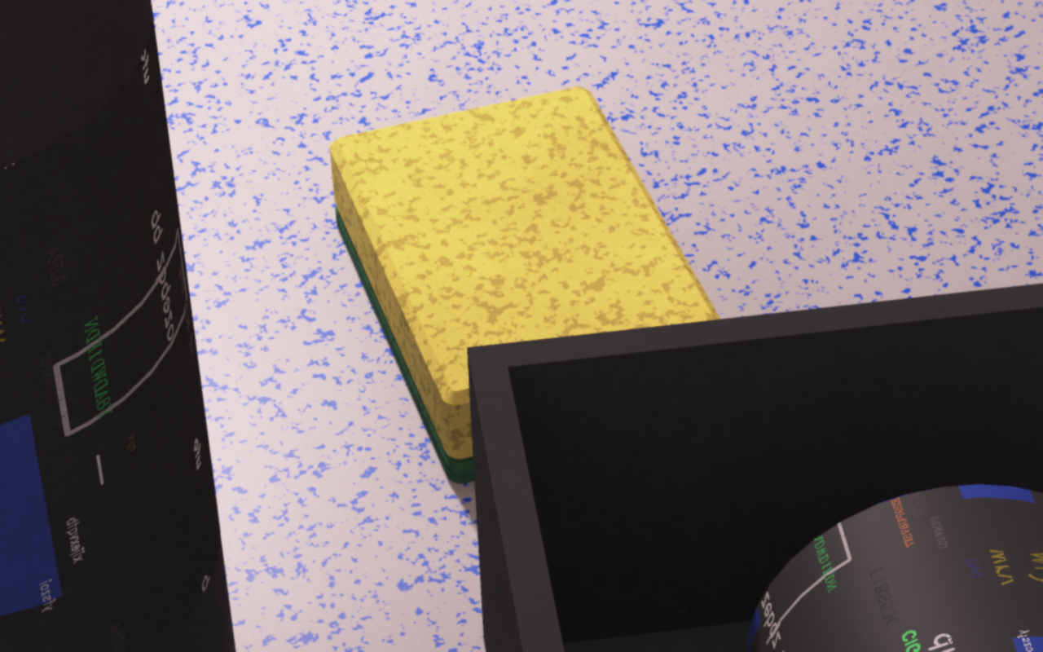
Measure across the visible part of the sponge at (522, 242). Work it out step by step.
Physical span ≈ 6.5 cm
Edge pixels: (380, 324), (639, 176)
Apparent span = sqrt((639 - 380)^2 + (324 - 176)^2) = 298 px
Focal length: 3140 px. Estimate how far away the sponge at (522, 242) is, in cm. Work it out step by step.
Depth = focal length * physical span / apparent span = 3140 * 6.5 / 298 = 68.5 cm
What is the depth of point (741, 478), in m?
0.58
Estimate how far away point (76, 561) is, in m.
0.53
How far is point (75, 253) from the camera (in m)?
0.49
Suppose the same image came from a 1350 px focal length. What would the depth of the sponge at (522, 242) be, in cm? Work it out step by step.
Depth = focal length * physical span / apparent span = 1350 * 6.5 / 298 = 29.4 cm
